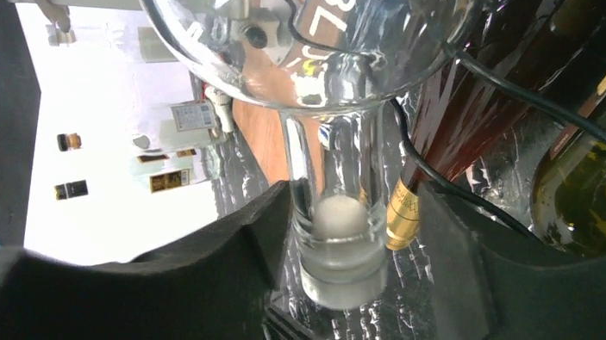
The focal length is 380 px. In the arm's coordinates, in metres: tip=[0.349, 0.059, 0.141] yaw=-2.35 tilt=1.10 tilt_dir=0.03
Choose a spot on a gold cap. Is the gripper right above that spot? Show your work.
Gold cap: pixel (403, 217)
Where the gripper would land: (491, 151)
Gap right in the image ≈ -0.057 m
Gap up in the image ≈ -0.056 m
Image right, in the arm's axes = (cos(yaw), sin(yaw)) = (cos(-2.35), sin(-2.35)) = (-0.703, -0.711)
Image up, in the arm's axes = (-sin(yaw), cos(yaw)) = (0.711, -0.703)
Move = gap right × image right + gap up × image up = -0.057 × (-0.703, -0.711) + (-0.056) × (0.711, -0.703) = (0.000, 0.080) m
Target = tip + move = (0.349, 0.059) + (0.000, 0.080) = (0.349, 0.139) m
Distance to move = √(0.000² + 0.080²) = 0.080 m
Lined up (within 0.02 m)? 0.080 ≥ 0.02, so no
